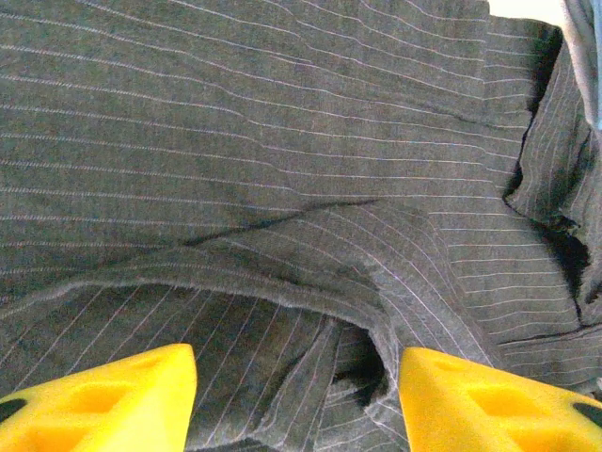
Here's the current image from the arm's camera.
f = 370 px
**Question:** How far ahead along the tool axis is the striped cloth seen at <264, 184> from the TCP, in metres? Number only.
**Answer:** 0.120

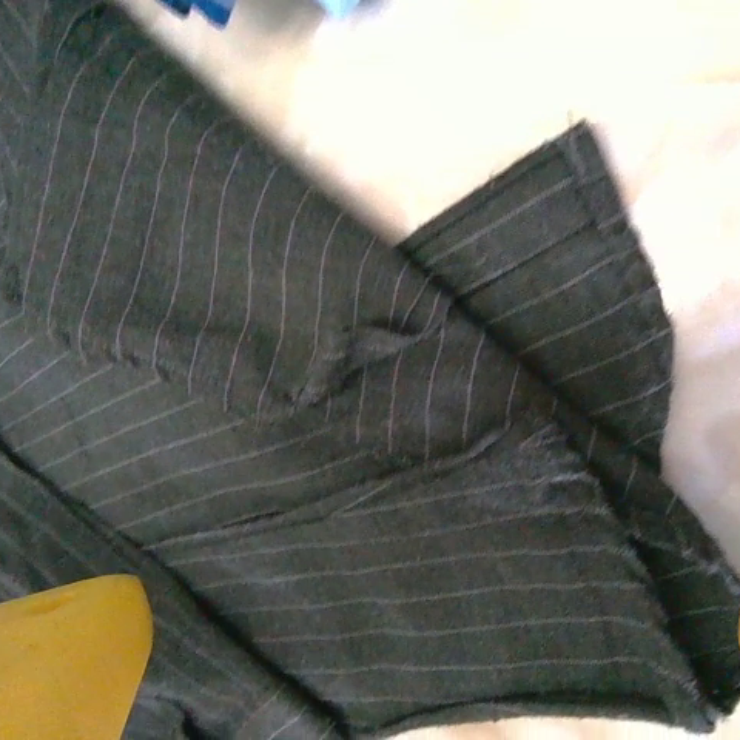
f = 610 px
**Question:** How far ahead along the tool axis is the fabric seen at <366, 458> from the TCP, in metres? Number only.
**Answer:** 0.097

